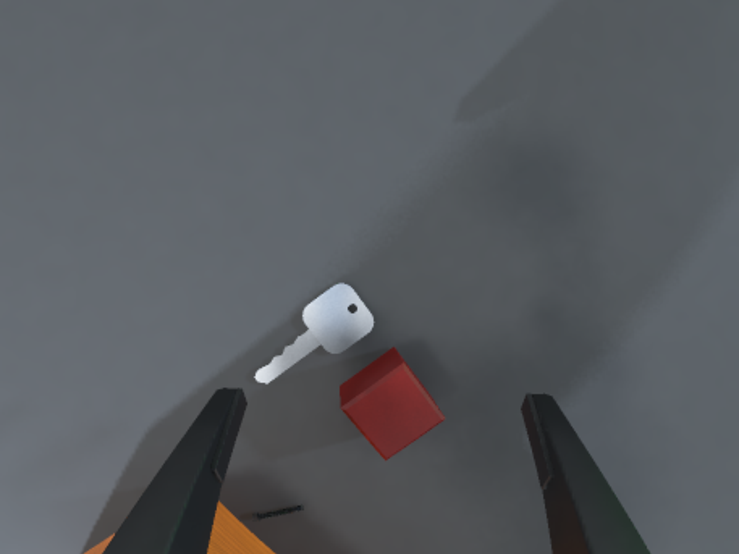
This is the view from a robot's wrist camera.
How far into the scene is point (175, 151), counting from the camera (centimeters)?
16.2 cm
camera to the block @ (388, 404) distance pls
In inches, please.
5.7 in
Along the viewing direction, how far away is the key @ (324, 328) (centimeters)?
16.8 cm
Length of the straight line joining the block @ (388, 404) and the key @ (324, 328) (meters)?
0.043 m
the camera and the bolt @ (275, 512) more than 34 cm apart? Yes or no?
no
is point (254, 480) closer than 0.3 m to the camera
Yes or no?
yes
